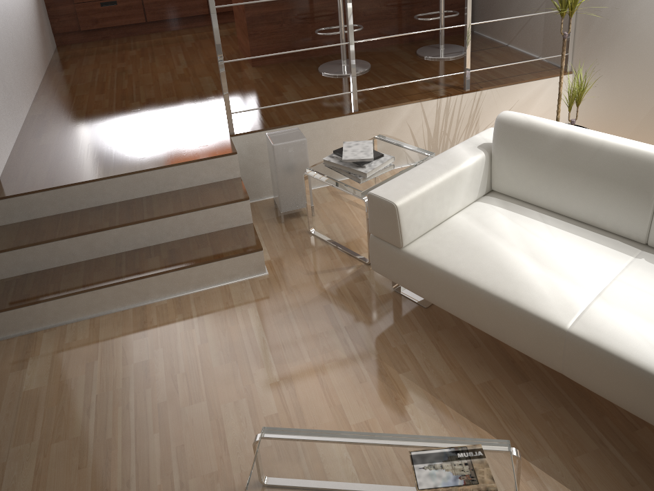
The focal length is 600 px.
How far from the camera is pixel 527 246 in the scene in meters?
2.36

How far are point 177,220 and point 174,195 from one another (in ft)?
0.64

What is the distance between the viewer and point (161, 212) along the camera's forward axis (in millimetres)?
3013

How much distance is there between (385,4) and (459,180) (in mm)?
2550

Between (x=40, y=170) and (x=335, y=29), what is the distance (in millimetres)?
2442

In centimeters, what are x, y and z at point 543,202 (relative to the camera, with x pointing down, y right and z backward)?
(-18, 92, -256)

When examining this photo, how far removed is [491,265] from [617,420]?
25.6 inches

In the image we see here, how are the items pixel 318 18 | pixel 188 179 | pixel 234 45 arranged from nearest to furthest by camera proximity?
pixel 188 179, pixel 318 18, pixel 234 45

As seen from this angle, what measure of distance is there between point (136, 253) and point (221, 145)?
0.73m

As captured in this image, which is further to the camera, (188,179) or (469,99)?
(469,99)

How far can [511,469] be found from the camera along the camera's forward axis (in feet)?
5.79

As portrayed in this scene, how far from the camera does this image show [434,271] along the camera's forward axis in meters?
2.35

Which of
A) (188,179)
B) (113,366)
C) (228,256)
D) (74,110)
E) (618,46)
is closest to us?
(113,366)

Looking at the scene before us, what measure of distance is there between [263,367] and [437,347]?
0.70 meters

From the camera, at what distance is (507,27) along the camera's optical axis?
14.5 feet

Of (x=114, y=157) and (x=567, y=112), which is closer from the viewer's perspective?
(x=114, y=157)

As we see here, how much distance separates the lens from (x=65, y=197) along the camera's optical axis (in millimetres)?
3046

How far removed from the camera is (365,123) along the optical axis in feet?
11.8

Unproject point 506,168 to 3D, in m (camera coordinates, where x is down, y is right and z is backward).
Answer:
(-0.34, 0.79, -2.64)

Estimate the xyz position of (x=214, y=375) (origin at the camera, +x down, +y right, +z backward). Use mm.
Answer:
(501, -444, -2502)

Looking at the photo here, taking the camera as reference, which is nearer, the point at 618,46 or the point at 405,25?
the point at 618,46

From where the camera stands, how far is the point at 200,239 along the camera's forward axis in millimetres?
3056

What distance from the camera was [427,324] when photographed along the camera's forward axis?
8.67 feet
